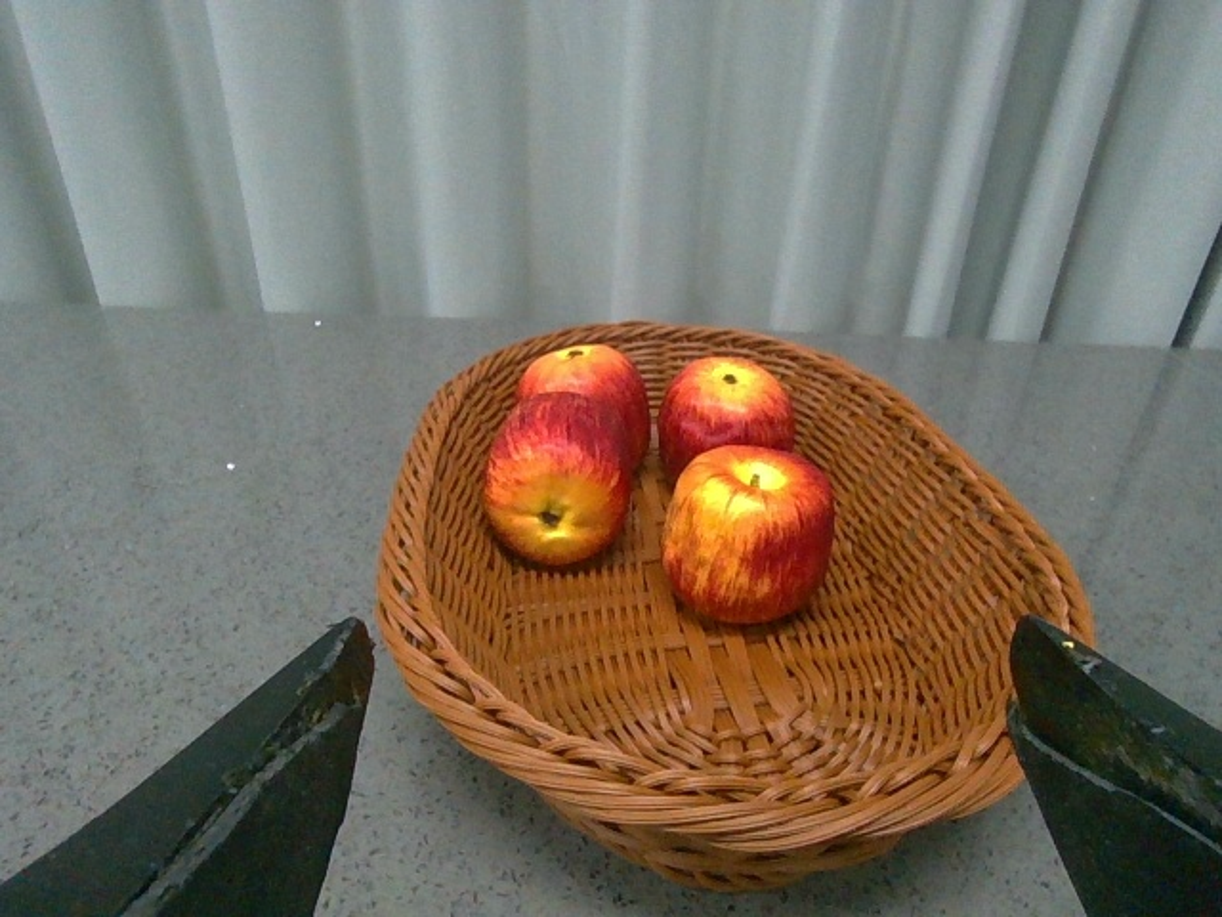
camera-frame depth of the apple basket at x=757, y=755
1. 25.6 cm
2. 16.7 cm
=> 1
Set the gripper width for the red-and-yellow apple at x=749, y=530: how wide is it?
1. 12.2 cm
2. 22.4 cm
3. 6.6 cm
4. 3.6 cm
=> 3
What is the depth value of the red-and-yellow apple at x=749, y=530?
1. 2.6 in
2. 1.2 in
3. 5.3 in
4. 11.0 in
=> 4
